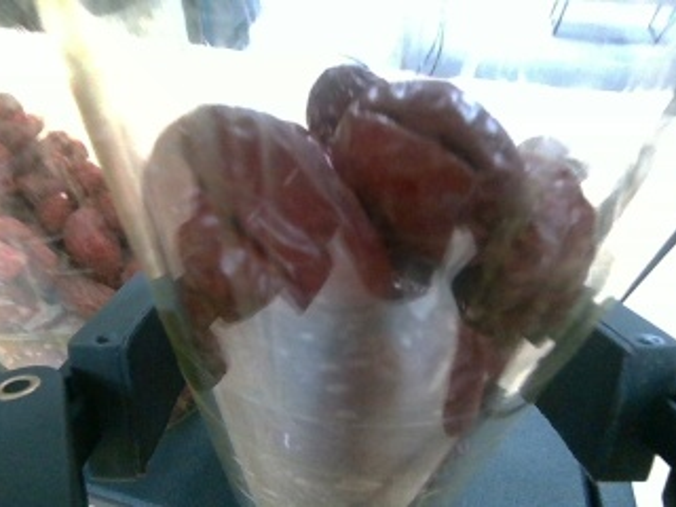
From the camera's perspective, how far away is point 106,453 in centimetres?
7.1

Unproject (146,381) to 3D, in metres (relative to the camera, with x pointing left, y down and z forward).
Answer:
(0.032, 0.021, 0.074)

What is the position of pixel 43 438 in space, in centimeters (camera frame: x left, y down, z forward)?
(3.5, 2.2, 5.1)

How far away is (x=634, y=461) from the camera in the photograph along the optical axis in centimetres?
7.5

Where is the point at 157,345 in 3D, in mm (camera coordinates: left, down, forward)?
(32, 16, 79)

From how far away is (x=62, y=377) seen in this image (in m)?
0.06

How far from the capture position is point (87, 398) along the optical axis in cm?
6.7

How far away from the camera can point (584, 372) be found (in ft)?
0.26

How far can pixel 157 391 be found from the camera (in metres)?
0.08

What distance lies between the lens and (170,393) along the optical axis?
0.276 feet

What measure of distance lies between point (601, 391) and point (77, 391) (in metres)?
0.08

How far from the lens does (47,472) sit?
0.155ft

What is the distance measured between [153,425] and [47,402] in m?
0.02

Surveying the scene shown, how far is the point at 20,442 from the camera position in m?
0.05
